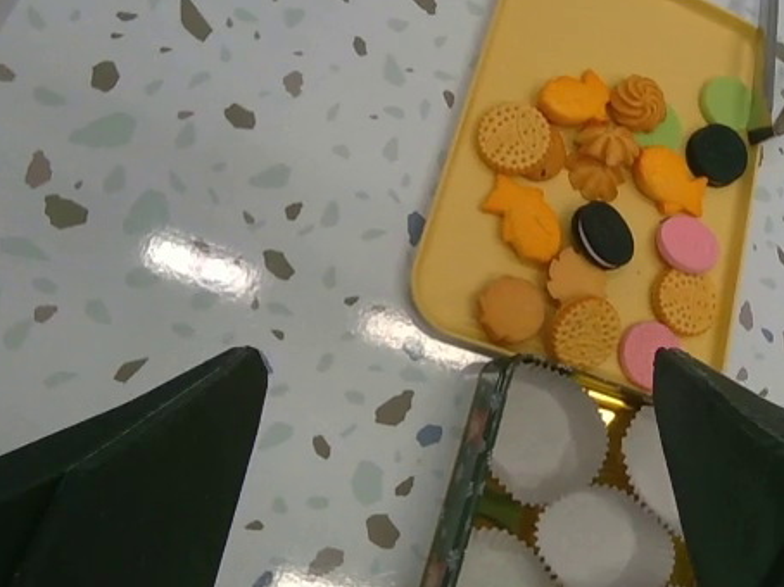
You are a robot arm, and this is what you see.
If this photo were printed across a two-page spread, which page would the pink cookie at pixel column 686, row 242 be on, left or right?
1: left
2: right
2: right
If this photo were flipped vertically, which side would the pink cookie be on, left or right?
1: right
2: left
1: right
